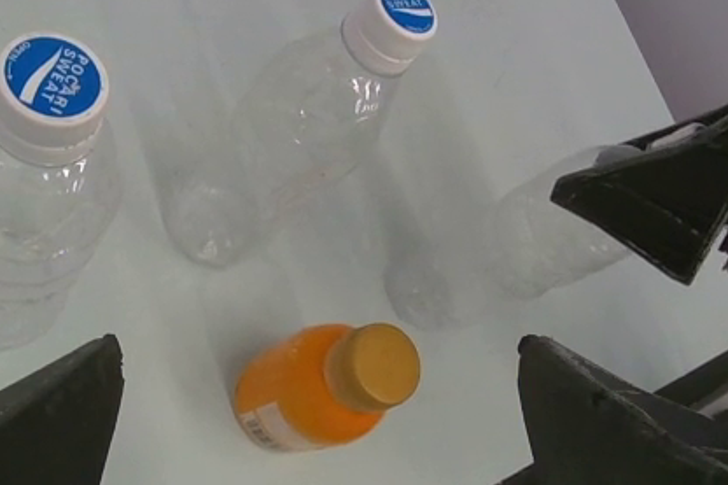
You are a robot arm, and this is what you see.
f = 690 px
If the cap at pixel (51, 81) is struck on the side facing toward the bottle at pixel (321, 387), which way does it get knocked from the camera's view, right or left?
Left.

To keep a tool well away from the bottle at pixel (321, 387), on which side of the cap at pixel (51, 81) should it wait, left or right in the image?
Left.

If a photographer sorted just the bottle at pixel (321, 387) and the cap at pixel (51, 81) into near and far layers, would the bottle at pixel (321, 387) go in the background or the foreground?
The background.

